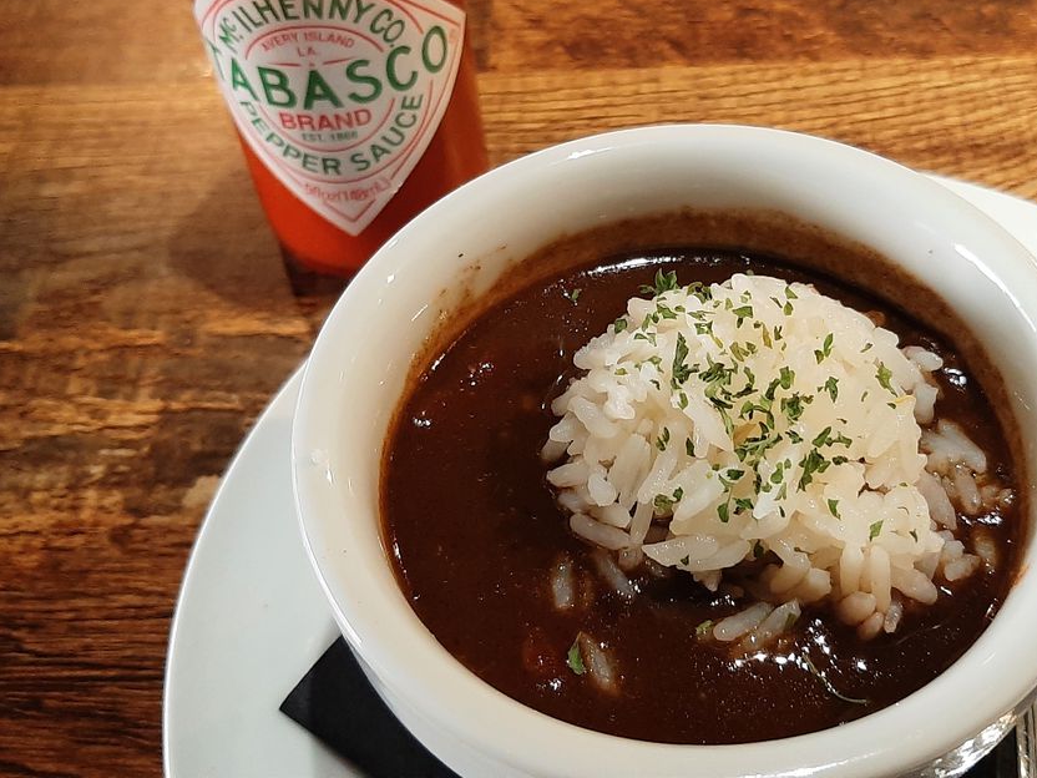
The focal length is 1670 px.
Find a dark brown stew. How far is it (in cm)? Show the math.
Position in the image: (652, 642)
Edges: (394, 437), (945, 666)
Span in the image = √((945 − 394)² + (666 − 437)²) = 597 px
Actual span ≈ 8.6 cm
Depth = focal length × actual span ÷ span in the image = 1670 × 8.6 ÷ 597 = 24.1 cm
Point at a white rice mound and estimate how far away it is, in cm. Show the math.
Position in the image: (769, 455)
Edges: (575, 382), (996, 551)
Span in the image = √((996 − 575)² + (551 − 382)²) = 454 px
Actual span ≈ 6.6 cm
Depth = focal length × actual span ÷ span in the image = 1670 × 6.6 ÷ 454 = 24.3 cm
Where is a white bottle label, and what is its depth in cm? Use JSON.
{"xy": [327, 67], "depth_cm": 29.5}
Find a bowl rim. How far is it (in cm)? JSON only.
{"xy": [809, 751], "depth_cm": 20.0}
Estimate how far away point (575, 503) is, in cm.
24.9
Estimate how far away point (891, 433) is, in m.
0.243
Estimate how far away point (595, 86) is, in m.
0.378
